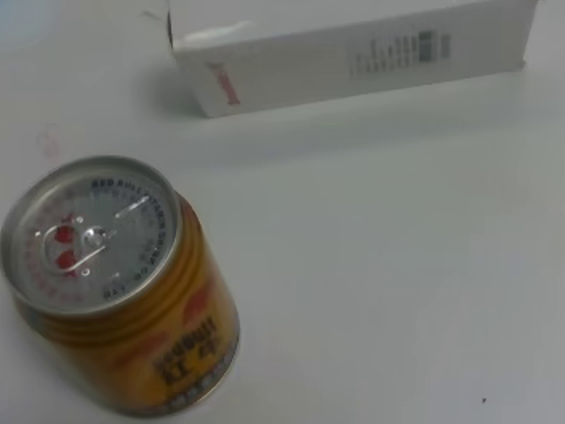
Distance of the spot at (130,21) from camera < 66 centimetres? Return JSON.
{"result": true}

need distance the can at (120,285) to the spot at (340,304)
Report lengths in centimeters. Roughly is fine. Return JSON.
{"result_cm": 12}

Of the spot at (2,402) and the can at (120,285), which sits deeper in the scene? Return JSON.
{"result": "spot at (2,402)"}

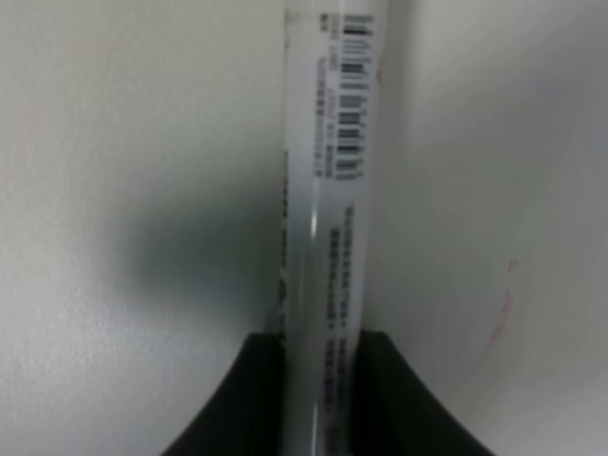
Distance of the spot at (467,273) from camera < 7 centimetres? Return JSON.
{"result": false}

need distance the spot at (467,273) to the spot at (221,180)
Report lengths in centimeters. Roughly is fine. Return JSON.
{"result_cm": 6}

